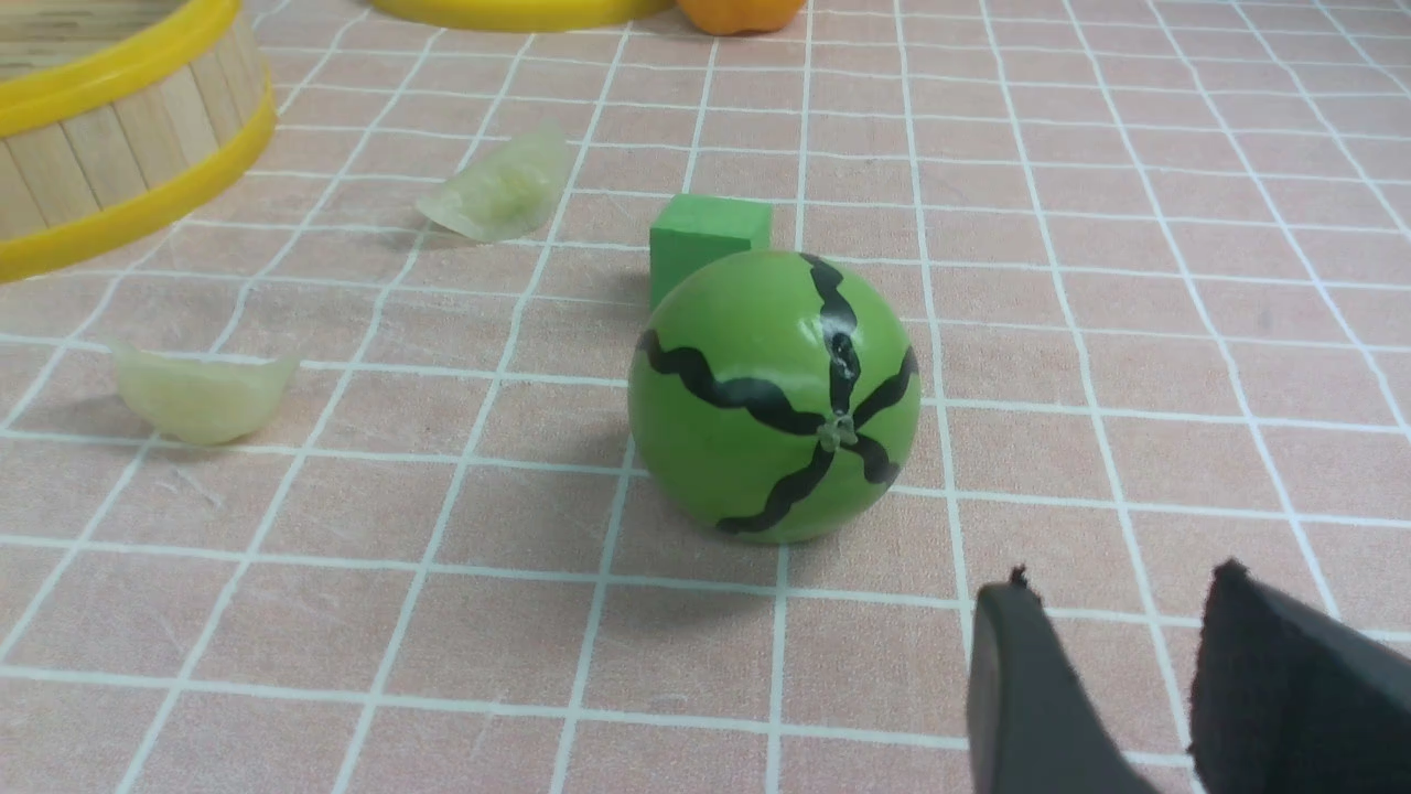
Q1. check: width of the toy watermelon at pixel (772, 382) < 13 centimetres? True or false?
A1. True.

